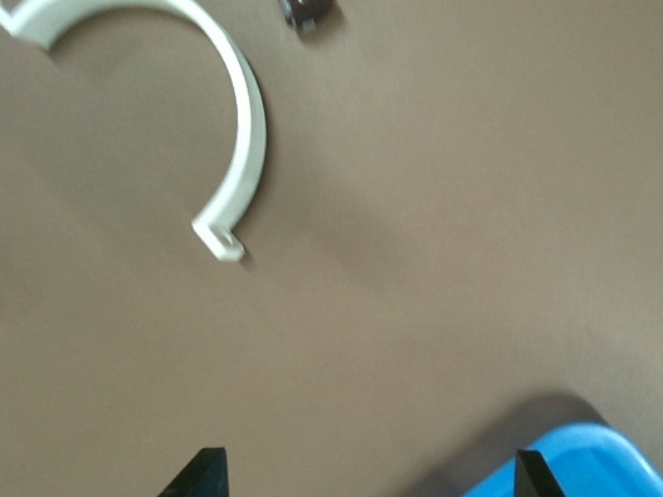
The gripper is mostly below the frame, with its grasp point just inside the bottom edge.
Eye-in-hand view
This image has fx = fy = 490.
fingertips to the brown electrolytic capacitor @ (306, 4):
24.2cm.
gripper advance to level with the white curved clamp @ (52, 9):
13.4cm.
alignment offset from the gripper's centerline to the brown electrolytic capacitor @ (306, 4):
Left by 4.1cm, up by 20.8cm.
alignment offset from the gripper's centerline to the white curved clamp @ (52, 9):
Left by 19.1cm, up by 21.4cm.
